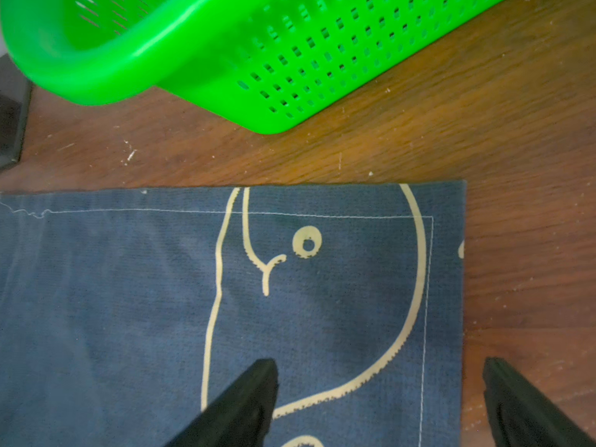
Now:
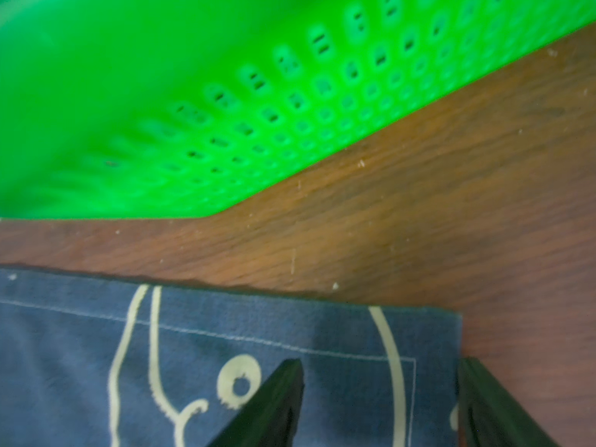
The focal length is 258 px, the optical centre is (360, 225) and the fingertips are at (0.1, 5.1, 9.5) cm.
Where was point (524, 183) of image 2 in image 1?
[506, 89]
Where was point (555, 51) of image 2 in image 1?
out of view
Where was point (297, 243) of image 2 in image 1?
[342, 148]
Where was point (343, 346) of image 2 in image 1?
[381, 212]
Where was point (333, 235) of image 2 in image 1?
[368, 140]
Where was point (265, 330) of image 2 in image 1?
[324, 208]
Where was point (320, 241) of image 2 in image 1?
[359, 145]
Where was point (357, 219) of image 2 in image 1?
[385, 128]
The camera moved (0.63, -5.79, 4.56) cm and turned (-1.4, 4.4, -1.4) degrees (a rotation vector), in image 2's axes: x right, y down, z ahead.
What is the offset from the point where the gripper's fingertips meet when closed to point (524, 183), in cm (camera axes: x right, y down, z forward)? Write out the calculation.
In image 1: (506, 89)
Lens distortion: small, but non-square pixels can throw off triangulation
Estimated depth ≈ 10.7 cm
Right of the camera = (x - centre x) * depth / focal length = (524 - 360) * 10.7 / 258 = 6.8 cm
Down from the camera = (y - centre y) * depth / focal length = (183 - 225) * 10.7 / 258 = -1.7 cm
Offset = (right, down, depth) - fingertips = (6.8, -1.7, 10.7) - (0.1, 5.1, 9.5) = (6.7, -6.8, 1.2) cm
Between the fingers? no
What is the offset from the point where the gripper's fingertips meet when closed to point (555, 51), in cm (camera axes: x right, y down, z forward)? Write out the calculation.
In image 1: out of view, so can't triangulate
Estimated depth ≈ 11.3 cm
Right of the camera ≈ 8.6 cm
Down from the camera ≈ -7.1 cm
Offset = (right, down, depth) - fingertips = (8.6, -7.1, 11.3) - (0.1, 5.1, 9.5) = (8.5, -12.2, 1.8) cm
Between the fingers? no
